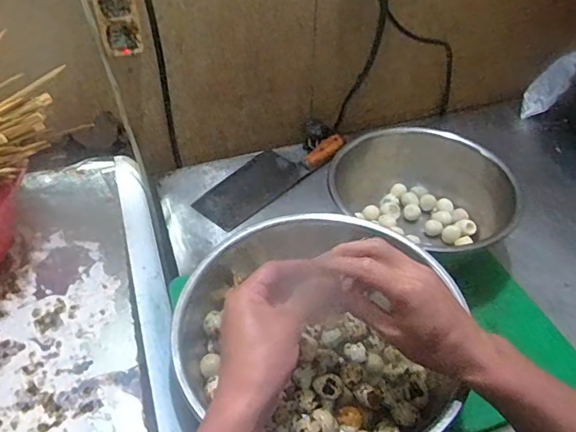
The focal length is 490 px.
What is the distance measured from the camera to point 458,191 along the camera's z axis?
0.765m

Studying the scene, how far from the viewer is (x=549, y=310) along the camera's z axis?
2.160ft

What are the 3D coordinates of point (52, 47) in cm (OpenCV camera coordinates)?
(-34.5, -24.7, 72.8)

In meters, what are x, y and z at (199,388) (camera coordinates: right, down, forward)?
(-0.092, 0.179, 0.512)

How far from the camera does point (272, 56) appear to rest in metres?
0.843

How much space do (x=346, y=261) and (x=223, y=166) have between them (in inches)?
21.11

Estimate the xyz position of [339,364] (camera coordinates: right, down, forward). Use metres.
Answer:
(0.057, 0.164, 0.542)

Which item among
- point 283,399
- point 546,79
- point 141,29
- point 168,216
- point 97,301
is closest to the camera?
point 283,399

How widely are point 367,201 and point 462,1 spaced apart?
0.473m

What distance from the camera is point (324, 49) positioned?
2.810ft

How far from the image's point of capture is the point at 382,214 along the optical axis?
0.765 m

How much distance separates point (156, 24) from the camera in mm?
716

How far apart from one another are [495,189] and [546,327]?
8.36 inches

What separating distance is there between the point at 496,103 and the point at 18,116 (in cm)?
91.2

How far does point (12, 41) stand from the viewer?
27.76 inches

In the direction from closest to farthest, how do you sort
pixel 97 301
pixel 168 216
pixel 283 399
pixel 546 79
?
pixel 283 399 → pixel 97 301 → pixel 168 216 → pixel 546 79

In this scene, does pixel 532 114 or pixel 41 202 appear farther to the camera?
pixel 532 114

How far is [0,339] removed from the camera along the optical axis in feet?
1.793

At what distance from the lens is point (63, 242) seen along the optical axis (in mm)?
660

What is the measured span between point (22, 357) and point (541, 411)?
0.508 meters

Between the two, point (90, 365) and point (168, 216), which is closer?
point (90, 365)

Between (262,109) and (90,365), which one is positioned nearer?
(90,365)

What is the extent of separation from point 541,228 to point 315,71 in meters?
0.466
